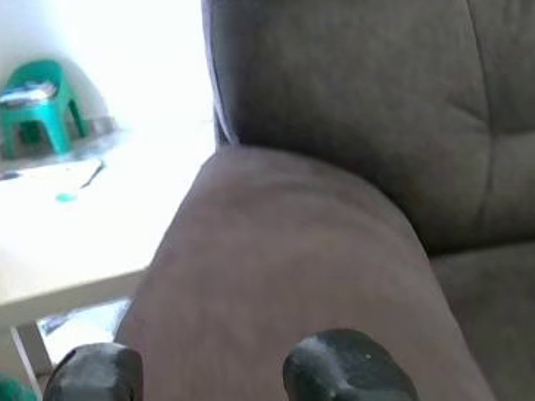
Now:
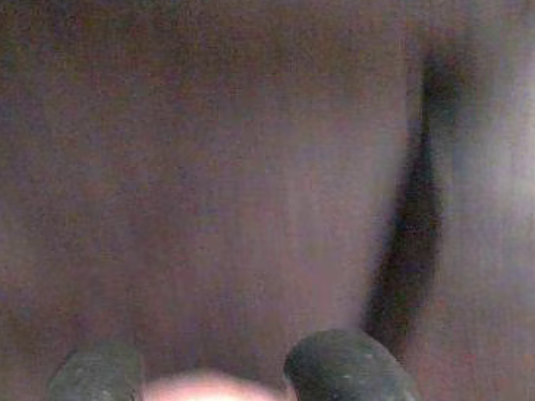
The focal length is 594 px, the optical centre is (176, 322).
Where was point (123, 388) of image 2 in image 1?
on the gripper
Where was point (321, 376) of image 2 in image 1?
on the gripper
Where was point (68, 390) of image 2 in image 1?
on the gripper
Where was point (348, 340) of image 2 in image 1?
on the gripper
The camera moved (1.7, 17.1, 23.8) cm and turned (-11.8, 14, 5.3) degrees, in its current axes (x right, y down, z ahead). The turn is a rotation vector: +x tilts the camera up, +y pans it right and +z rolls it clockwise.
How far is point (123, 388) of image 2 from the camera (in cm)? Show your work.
In image 1: it moves with the camera, so can't triangulate
Depth by eye ~ 7.6 cm
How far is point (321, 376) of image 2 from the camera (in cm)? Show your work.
In image 1: it moves with the camera, so can't triangulate
Depth by eye ~ 8.3 cm
